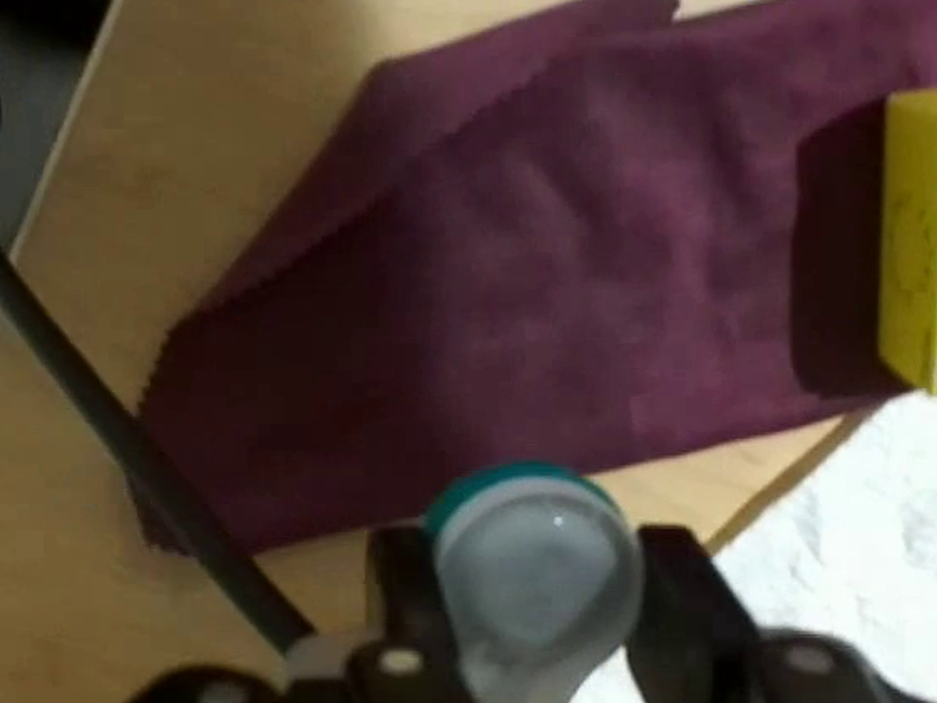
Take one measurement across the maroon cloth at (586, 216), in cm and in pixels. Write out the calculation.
Real span ≈ 9.3 cm
Endpoints: (539, 14), (643, 459)
Apparent span = √((643 - 539)² + (459 - 14)²) = 457 px
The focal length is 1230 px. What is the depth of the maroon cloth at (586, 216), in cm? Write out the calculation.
Depth = focal length · real span / apparent span = 1230 · 9.3 / 457 = 25.0 cm
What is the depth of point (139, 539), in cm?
28.5
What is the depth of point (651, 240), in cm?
24.6
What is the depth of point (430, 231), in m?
0.250
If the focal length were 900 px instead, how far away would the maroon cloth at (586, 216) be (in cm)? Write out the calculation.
Depth = focal length · real span / apparent span = 900 · 9.3 / 457 = 18.3 cm
